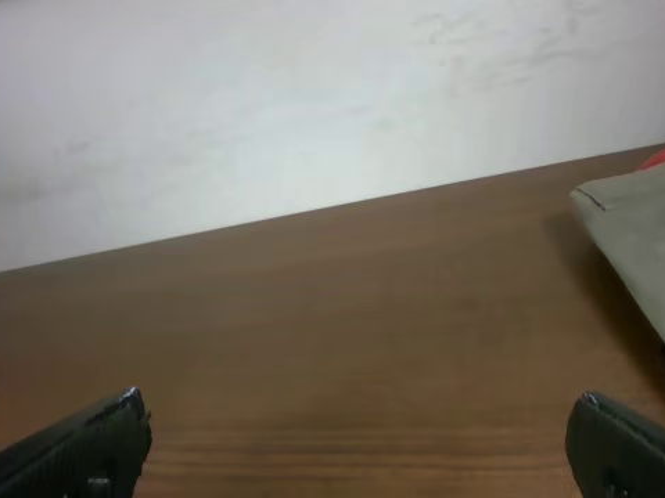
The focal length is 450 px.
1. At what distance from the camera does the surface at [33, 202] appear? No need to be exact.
About 0.76 metres.
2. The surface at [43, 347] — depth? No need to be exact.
Close to 0.55 metres.
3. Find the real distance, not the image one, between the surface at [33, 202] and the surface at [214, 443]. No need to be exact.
Approximately 0.63 metres.
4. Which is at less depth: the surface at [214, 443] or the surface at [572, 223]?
It looks like the surface at [214, 443] is nearer.
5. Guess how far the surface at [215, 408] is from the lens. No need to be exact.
Close to 0.37 metres.
